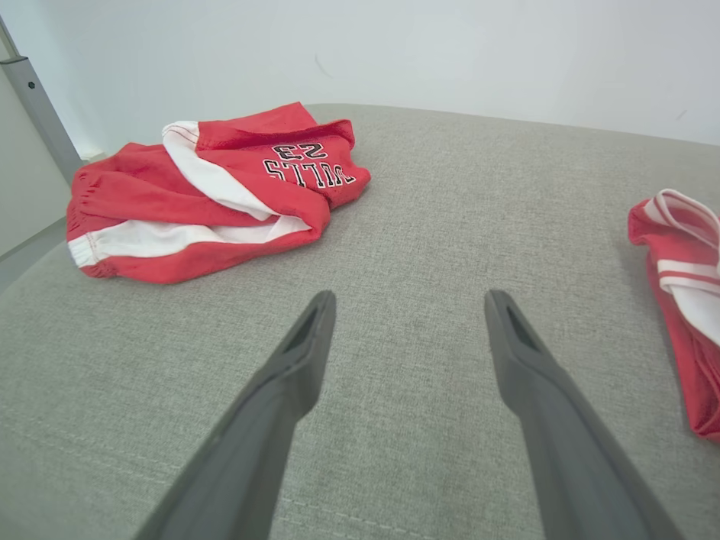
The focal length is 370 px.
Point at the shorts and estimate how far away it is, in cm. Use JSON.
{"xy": [223, 183], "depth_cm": 23.2}
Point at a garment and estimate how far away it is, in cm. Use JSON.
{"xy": [689, 366], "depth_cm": 17.6}
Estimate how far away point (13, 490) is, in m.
0.172
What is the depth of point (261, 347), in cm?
20.0
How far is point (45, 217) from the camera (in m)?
0.719
